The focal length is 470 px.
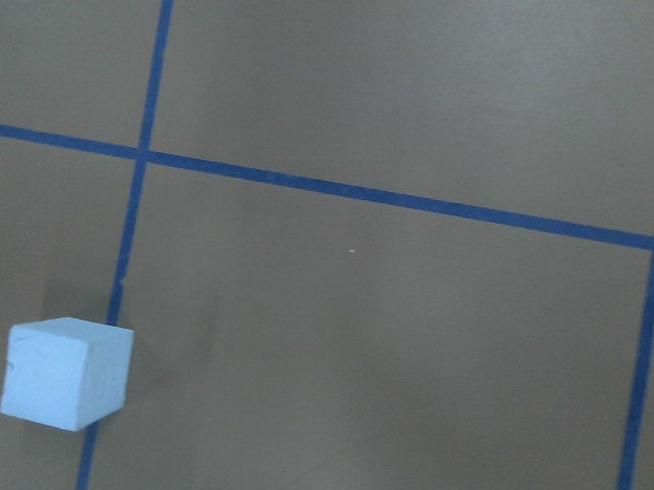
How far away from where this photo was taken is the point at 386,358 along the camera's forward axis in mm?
356

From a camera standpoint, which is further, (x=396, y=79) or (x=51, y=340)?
(x=396, y=79)

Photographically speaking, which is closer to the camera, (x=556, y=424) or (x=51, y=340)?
(x=51, y=340)

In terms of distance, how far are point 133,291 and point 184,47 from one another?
204mm

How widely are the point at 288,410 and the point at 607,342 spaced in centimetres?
24.0

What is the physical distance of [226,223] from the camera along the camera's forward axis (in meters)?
0.376

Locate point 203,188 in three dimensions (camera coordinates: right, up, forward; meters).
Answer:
(-0.099, 0.044, 0.379)

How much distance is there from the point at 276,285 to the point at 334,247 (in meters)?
0.054

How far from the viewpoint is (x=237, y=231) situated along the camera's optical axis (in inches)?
14.74

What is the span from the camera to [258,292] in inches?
14.57

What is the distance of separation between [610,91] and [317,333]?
0.929 feet

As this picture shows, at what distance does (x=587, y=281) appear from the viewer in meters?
0.342

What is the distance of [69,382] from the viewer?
0.318 meters

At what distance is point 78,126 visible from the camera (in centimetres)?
39.4

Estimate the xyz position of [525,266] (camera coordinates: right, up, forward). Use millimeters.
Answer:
(146, -17, 348)

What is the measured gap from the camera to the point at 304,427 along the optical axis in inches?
14.21

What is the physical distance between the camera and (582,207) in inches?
13.61

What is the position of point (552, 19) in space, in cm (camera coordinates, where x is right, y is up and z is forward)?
(16.9, 16.8, 35.3)

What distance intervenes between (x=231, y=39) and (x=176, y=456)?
0.337m

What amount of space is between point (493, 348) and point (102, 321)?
1.009ft
